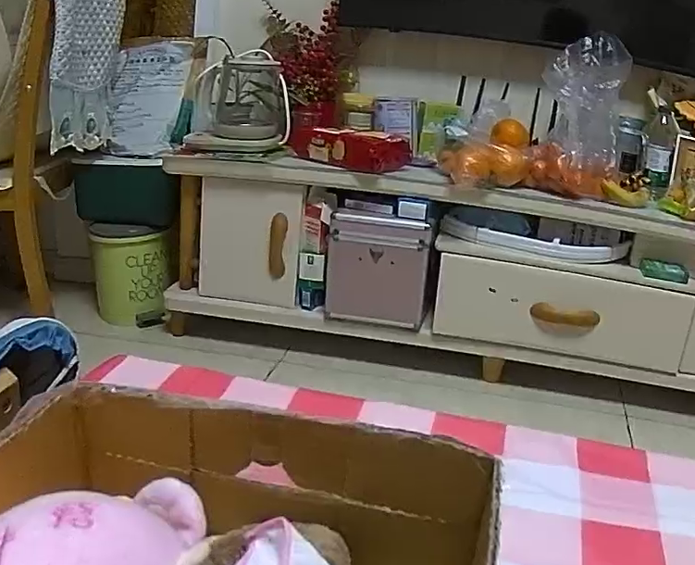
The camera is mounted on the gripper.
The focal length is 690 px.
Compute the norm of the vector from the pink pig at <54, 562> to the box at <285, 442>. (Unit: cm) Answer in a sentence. The estimated distance from the box at <285, 442> to the pink pig at <54, 562> is 15 cm.
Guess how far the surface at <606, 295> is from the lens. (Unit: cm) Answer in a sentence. In camera coordinates, the surface at <606, 295> has a depth of 121 cm.
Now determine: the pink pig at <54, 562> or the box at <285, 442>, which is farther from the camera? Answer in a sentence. Comparing the box at <285, 442> and the pink pig at <54, 562>, the more distant object is the box.
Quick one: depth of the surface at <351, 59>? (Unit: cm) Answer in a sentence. The camera's distance to the surface at <351, 59> comes out to 147 cm.
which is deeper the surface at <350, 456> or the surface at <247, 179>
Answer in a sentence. From the camera's viewpoint, the farther of the surface at <350, 456> and the surface at <247, 179> is the surface at <247, 179>.
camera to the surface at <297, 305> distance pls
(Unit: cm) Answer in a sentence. The estimated depth of the surface at <297, 305> from the camera is 138 cm.
